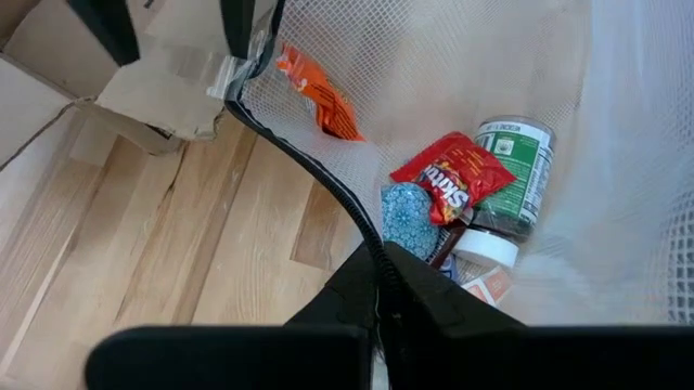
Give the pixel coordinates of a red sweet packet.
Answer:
(461, 174)

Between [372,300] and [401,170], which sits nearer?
[372,300]

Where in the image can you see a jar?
[528, 163]

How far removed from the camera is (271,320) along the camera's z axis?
31.0 cm

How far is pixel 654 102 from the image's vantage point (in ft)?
1.084

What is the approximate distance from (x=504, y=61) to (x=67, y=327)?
493 mm

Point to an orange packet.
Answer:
(320, 91)

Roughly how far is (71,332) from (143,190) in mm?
144

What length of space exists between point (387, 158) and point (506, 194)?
11.8cm

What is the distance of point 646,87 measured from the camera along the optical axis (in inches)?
13.17

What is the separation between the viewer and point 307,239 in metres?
0.325

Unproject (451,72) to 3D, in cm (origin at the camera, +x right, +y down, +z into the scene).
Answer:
(10.3, -12.8, 35.4)

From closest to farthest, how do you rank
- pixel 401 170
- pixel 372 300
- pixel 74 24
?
1. pixel 372 300
2. pixel 401 170
3. pixel 74 24

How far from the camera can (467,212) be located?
0.852ft

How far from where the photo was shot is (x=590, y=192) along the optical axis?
1.033 ft

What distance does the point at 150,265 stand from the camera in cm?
33.0

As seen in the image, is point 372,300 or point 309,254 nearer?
point 372,300

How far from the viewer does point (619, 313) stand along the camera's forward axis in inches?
11.42

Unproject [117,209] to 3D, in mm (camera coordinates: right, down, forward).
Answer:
(-231, 11, 346)

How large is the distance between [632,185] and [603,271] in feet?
0.276
